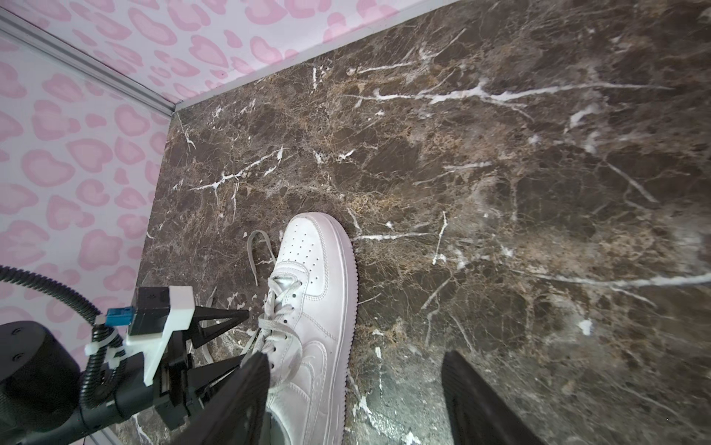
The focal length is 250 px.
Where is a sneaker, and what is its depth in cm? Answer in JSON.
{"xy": [307, 320], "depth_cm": 26.5}
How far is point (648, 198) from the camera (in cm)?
19.8
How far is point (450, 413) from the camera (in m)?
0.086
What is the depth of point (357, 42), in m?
0.380
